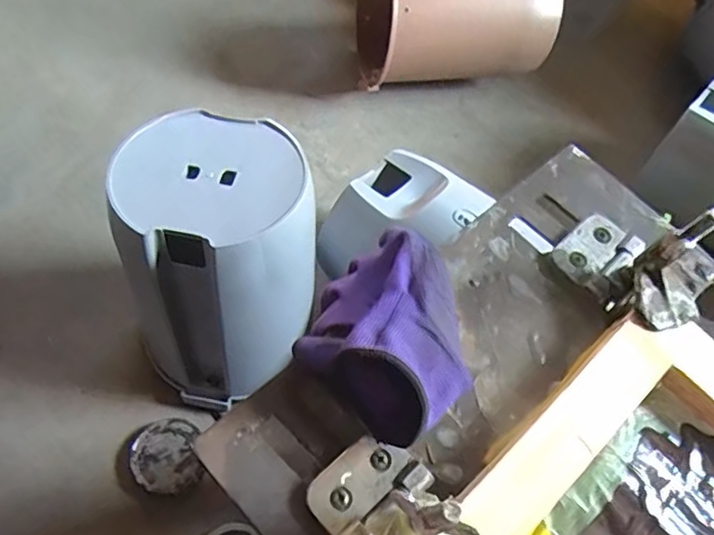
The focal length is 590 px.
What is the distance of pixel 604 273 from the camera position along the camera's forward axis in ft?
1.353

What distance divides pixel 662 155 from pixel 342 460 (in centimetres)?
91.8

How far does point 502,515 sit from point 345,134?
3.158 feet

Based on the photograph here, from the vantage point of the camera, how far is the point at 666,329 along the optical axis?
14.74 inches

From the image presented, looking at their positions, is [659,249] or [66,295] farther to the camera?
[66,295]

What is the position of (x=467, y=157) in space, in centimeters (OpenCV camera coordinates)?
(22.2, -22.2, 121.7)

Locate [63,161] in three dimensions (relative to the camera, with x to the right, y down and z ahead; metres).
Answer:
(-0.577, -0.208, 1.121)

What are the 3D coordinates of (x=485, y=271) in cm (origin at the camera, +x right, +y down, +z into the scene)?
(8.6, 0.3, 40.6)

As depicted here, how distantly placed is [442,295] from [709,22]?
1.202m

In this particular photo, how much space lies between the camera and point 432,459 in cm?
33.6

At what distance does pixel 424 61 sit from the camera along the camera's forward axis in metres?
1.107

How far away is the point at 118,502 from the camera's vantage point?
78.1 centimetres

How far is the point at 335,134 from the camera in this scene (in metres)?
1.177

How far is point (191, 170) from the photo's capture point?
2.112ft

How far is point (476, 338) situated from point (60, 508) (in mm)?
691

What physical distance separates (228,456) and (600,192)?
0.329 m

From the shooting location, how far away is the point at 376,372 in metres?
0.328

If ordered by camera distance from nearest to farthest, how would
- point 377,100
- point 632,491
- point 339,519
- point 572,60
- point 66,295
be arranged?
point 339,519
point 632,491
point 66,295
point 377,100
point 572,60

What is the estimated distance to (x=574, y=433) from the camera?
33.2cm

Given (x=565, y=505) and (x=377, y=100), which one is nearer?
(x=565, y=505)

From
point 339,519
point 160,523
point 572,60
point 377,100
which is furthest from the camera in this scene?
point 572,60

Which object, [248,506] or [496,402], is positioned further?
[496,402]

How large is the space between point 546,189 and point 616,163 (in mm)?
1063
